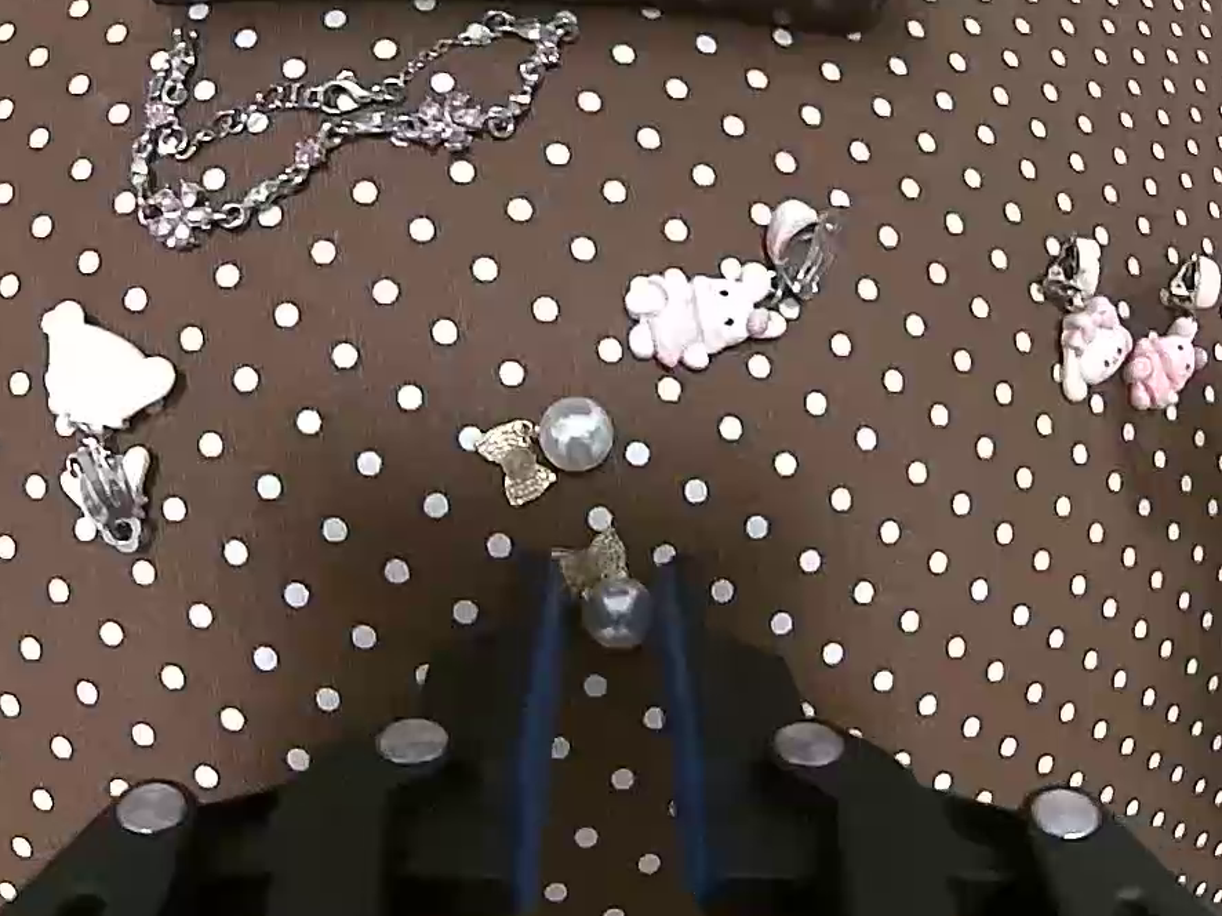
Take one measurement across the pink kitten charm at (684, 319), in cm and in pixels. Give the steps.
Actual size ~ 2.3 cm
Opposite edges: (631, 327), (772, 307)
Apparent size = sqrt((772 - 631)**2 + (327 - 307)**2) = 142 px
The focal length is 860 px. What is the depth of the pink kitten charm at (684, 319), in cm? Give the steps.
Depth = focal length * actual size / apparent size = 860 * 2.3 / 142 = 13.9 cm
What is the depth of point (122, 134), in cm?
11.9
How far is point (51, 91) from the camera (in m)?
0.12
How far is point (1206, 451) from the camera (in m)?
0.15
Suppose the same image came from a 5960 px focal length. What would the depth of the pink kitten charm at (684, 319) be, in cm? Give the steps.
Depth = focal length * actual size / apparent size = 5960 * 2.3 / 142 = 96.5 cm
